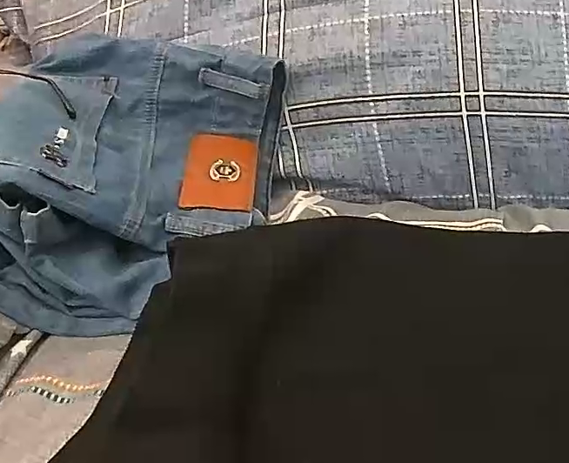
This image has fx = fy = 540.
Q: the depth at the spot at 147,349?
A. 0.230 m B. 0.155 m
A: A
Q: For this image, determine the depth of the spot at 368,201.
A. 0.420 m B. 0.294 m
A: A
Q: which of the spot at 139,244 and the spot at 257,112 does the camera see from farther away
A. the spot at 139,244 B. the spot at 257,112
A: B
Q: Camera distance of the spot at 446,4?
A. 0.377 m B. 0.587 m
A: A
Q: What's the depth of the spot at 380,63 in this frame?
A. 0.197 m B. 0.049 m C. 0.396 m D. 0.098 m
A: C
